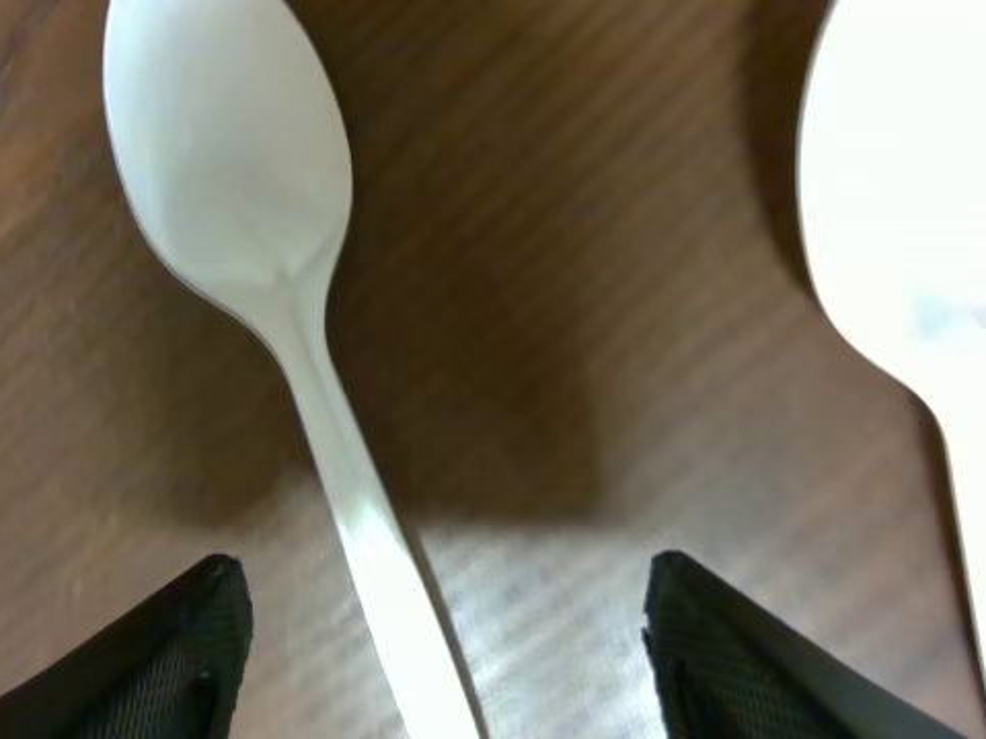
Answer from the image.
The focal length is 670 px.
By how much, and which way, is the spoon seen at [937, 134] off to the side of the gripper? Answer: Right 76 mm
The spoon seen at [937, 134]: how far in front of the fingers, along the direction the hand points? Answer: 34 mm
Estimate the vertical offset, in the tool frame, from the end-effector axis to the spoon seen at [937, 134]. Answer: Up 62 mm
